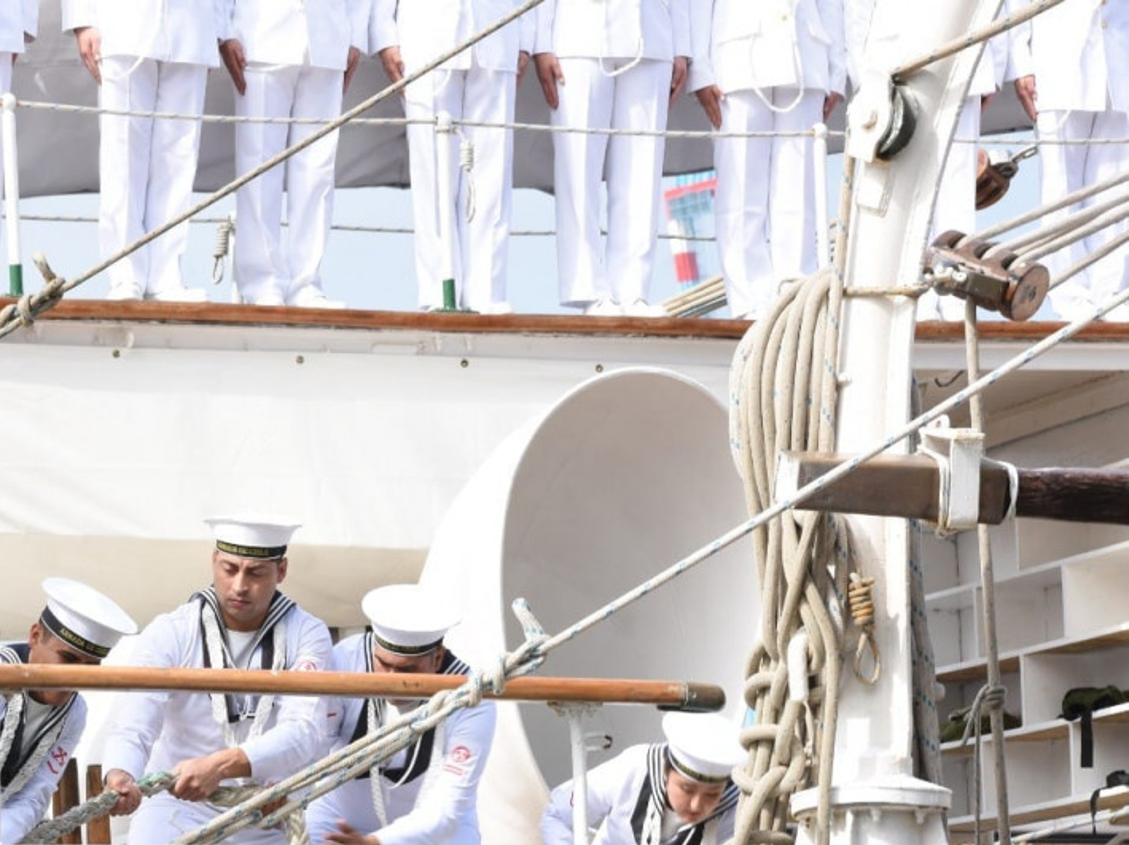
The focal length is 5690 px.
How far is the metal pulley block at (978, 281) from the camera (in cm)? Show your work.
Opposite edges: (925, 252), (1046, 297)
True size ≈ 24.4 cm
Size in the image = √((1046 − 925)² + (297 − 252)²) = 129 px
Distance from the camera = focal length × true size ÷ size in the image = 5690 × 24.4 ÷ 129 = 1076.2 cm
